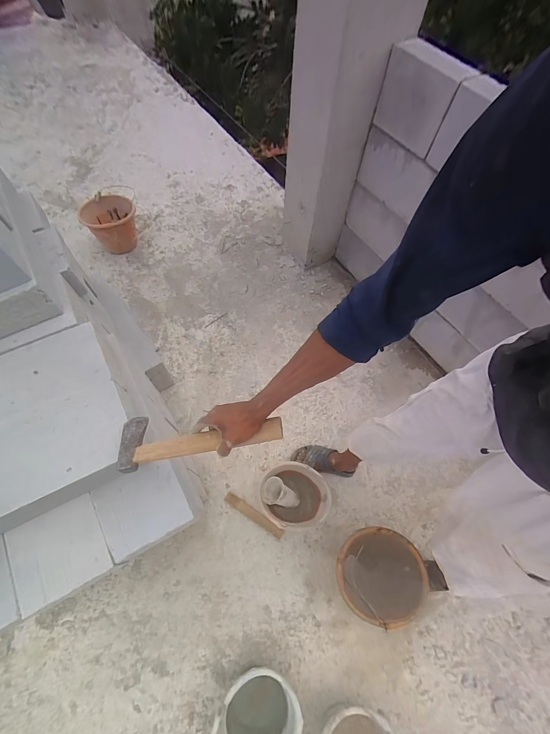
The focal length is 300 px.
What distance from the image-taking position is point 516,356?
462 mm

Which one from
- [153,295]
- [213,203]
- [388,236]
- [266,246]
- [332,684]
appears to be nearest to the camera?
[332,684]

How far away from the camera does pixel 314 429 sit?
4.297ft

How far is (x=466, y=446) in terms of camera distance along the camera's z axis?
0.634 m

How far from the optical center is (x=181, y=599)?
99.2 cm

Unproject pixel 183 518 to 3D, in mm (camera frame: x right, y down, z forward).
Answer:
(-219, 366, 661)

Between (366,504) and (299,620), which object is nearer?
(299,620)

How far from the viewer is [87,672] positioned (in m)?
0.882

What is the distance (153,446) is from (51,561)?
0.393 meters

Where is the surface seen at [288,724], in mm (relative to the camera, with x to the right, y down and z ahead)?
(37, 1029, 736)

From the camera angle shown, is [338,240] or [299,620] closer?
[299,620]

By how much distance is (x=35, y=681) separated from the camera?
867 mm

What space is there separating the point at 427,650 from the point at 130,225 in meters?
2.467

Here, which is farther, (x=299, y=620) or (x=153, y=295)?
(x=153, y=295)

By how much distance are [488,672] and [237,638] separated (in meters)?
0.872

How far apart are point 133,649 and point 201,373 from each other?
1.095 m

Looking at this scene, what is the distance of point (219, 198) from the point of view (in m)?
2.183

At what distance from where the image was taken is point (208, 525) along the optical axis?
1.096 meters

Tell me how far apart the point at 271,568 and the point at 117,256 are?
197.0 centimetres

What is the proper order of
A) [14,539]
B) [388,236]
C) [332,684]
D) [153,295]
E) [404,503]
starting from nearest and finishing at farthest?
[14,539] < [332,684] < [404,503] < [388,236] < [153,295]

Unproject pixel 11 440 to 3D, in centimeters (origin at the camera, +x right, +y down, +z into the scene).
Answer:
(-61.7, 17.5, 65.5)

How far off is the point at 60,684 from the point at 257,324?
161.4 centimetres

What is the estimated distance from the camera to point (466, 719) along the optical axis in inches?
33.99
